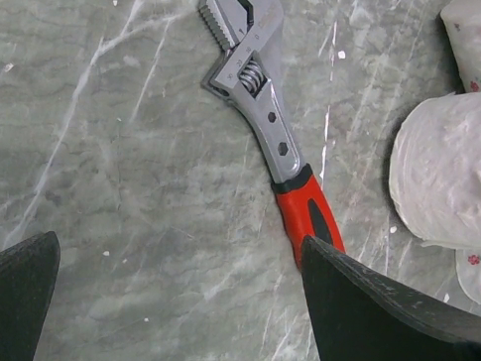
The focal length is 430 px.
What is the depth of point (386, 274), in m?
0.338
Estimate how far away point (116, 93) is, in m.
0.217
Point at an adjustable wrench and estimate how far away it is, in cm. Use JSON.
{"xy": [241, 11], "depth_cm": 23.4}
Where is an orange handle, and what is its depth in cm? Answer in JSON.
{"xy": [302, 204], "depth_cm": 26.5}
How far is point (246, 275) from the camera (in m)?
0.266
